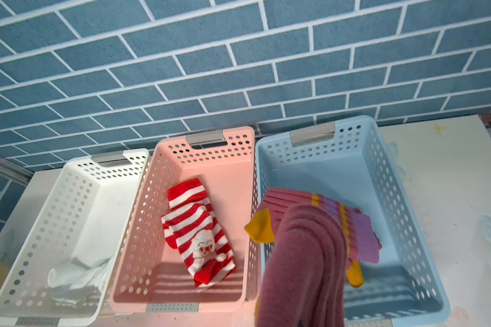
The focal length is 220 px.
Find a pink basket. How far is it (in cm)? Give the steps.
Position in the image: (154, 286)
Opposite edges: (182, 136), (185, 311)
Apparent size = sqrt((185 - 182)**2 + (311 - 136)**2) = 175 px
Real size ~ 30.4 cm
Distance from the camera = focal length * real size / apparent size = 220 * 30.4 / 175 = 38.2 cm
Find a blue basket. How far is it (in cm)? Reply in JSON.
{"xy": [330, 160], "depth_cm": 45.8}
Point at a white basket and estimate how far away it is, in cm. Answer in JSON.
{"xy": [80, 225], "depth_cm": 48.8}
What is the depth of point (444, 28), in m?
0.316
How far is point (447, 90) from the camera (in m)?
0.402
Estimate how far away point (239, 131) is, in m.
0.434
